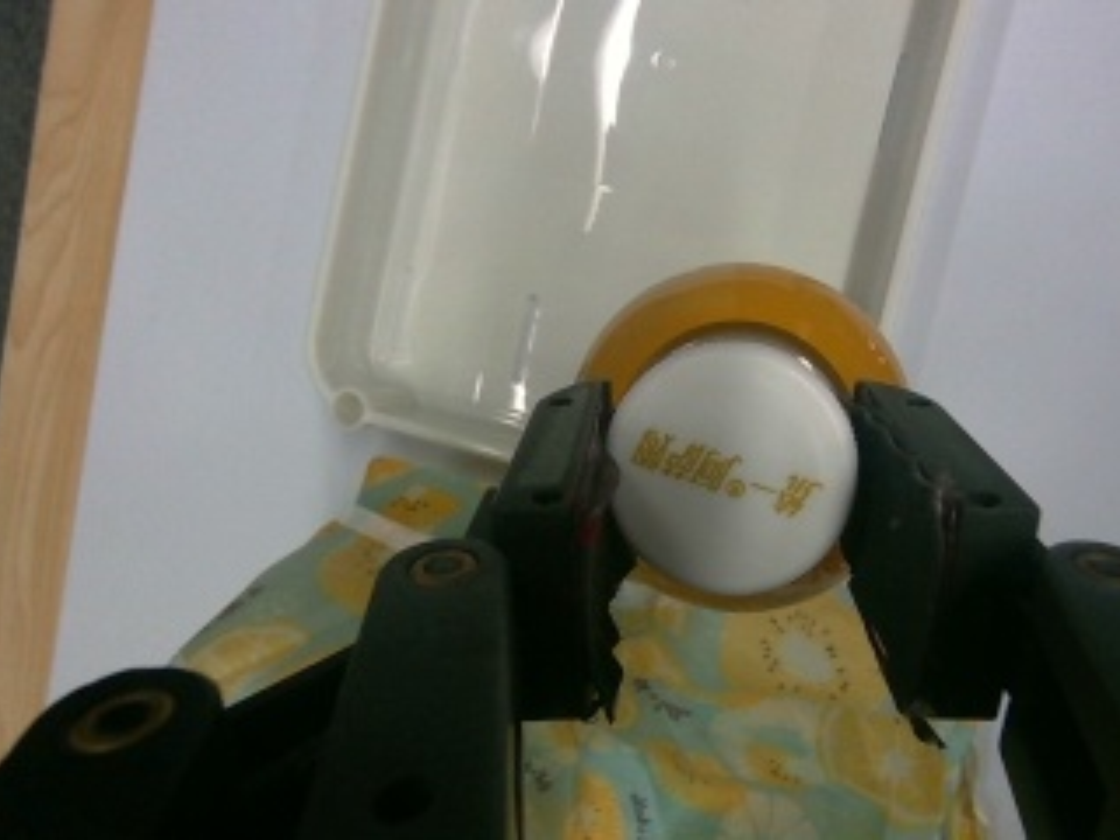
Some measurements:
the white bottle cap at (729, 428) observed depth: 9.3 cm.
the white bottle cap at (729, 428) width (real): 2.9 cm.
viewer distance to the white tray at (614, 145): 29.4 cm.
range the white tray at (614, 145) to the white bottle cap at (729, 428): 23.0 cm.
